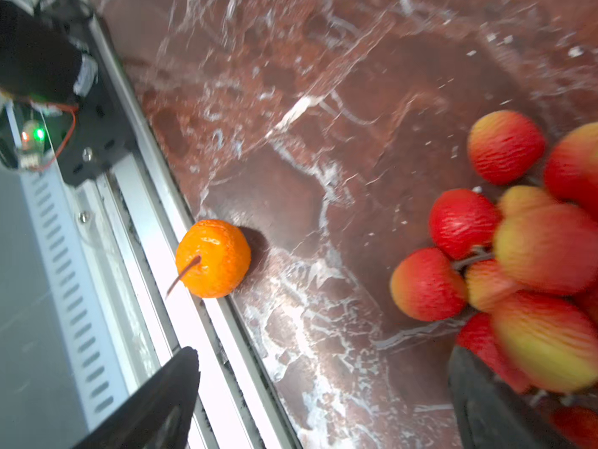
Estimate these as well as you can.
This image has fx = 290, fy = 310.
Operator: To pick up the orange, how wide is it across? (Unit: centimetres) Digits only.
Robot: 4.8
